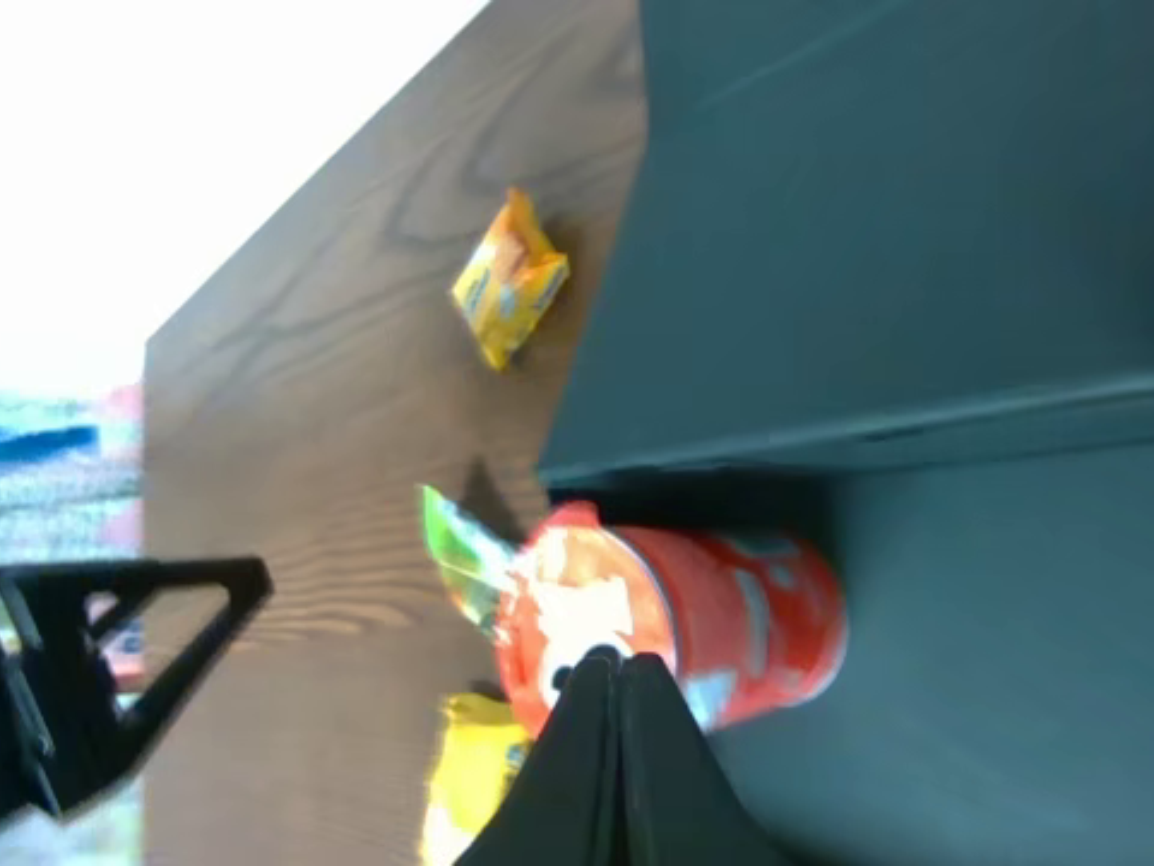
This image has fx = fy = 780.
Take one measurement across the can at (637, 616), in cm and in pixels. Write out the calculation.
Real size ≈ 11.9 cm
Edges: (498, 620), (844, 611)
Size in pixels = sqrt((844 - 498)^2 + (620 - 611)^2) = 346 px
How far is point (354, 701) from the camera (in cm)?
50.3
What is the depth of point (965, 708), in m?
0.246
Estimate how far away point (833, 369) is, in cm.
20.9
